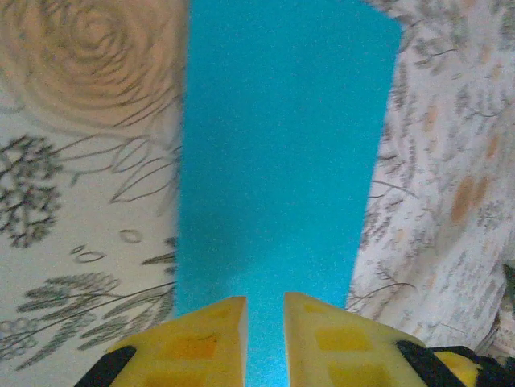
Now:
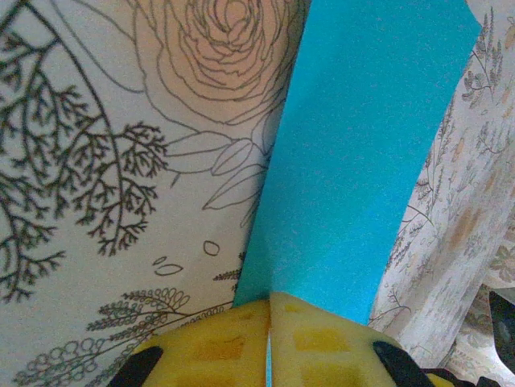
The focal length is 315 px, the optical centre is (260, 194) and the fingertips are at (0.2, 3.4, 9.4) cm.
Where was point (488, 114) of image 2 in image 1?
[462, 77]
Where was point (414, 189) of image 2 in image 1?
[377, 164]
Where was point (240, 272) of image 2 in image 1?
[171, 256]
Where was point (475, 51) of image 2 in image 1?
[420, 17]
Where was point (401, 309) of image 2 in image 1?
[400, 286]
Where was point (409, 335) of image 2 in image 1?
[421, 313]
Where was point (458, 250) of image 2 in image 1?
[466, 221]
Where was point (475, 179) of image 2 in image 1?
[468, 146]
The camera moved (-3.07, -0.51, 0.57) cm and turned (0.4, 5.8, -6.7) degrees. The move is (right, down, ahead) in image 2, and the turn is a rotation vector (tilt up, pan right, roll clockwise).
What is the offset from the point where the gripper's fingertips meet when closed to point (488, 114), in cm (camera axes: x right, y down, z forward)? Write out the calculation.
Same point in image 1: (462, 77)
Lens distortion: small
With the camera's turn undone = (462, 77) rotated by (-0.4, -5.8, 6.7) degrees = (430, 107)
Parallax in x = 430 - 488 = -58 px
Pixels from centre = 430 - 260 = 170 px
Depth = (focal length × move right - pixels from centre × move ahead) / parallax = (315 × (-3.07) - 170 × 0.57) / (-58) = (-967.05 - 96.9) / (-58) = -1063.95 / (-58) = 18.3 cm
Right of the camera ≈ 13.4 cm
Down from the camera ≈ -4.7 cm
From the fingertips = (right, down, depth) - fingertips = (13.4, -4.7, 18.3) - (0.2, 3.4, 9.4) = (13.2, -8.1, 8.9) cm
Would the fingertips close on that exact spot? no
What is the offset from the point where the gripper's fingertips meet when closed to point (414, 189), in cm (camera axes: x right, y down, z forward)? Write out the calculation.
Same point in image 1: (377, 164)
Lens distortion: small
With the camera's turn undone = (377, 164) rotated by (-0.4, -5.8, 6.7) degrees = (344, 179)
Parallax in x = 344 - 414 = -70 px
Pixels from centre = 344 - 260 = 84 px
Depth = (focal length × move right - pixels from centre × move ahead) / parallax = (315 × (-3.07) - 84 × 0.57) / (-70) = (-967.05 - 47.88) / (-70) = -1014.93 / (-70) = 14.5 cm
Right of the camera = (x - centre x) × depth / focal length = (414 - 260) × 14.5 / 315 = 7.1 cm
Down from the camera = (y - centre y) × depth / focal length = (189 - 194) × 14.5 / 315 = -0.2 cm
From the fingertips = (right, down, depth) - fingertips = (7.1, -0.2, 14.5) - (0.2, 3.4, 9.4) = (6.9, -3.6, 5.1) cm
Would the fingertips close on that exact spot? no
